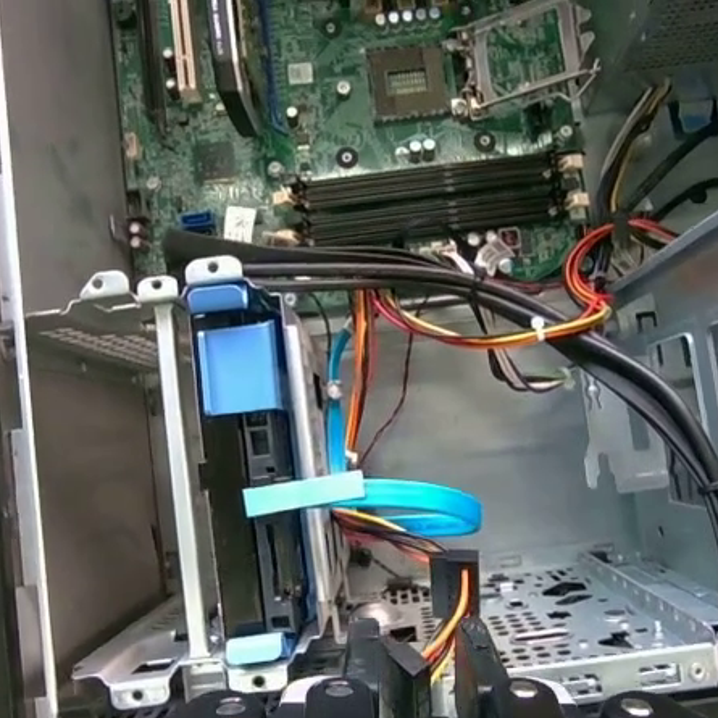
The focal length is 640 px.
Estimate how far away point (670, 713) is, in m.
0.10
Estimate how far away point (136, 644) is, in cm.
21.8
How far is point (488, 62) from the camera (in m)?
0.34
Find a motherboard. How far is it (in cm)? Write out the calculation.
Location: (325, 121)
Endpoints: (123, 138), (578, 138)
Apparent size = 578 - 123 = 455 px
Real size ≈ 24.6 cm
Depth = focal length · real size / apparent size = 640 · 24.6 / 455 = 34.6 cm
